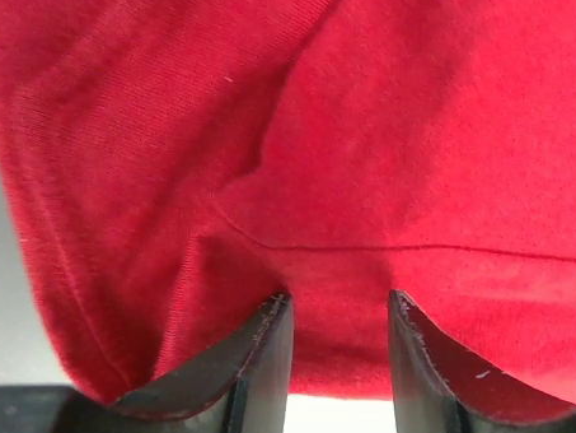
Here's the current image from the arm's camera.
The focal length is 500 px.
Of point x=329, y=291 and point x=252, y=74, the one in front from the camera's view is point x=252, y=74.
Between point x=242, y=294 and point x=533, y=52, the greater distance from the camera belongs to point x=242, y=294.
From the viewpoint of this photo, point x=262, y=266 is 13 cm away.
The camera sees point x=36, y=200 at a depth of 12 cm.
